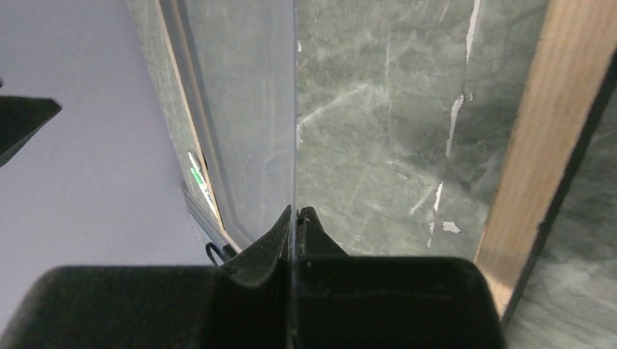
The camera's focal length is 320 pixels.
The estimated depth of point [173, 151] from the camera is 24 in.
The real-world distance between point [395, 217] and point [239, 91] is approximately 7 in.
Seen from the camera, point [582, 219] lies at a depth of 4 in.
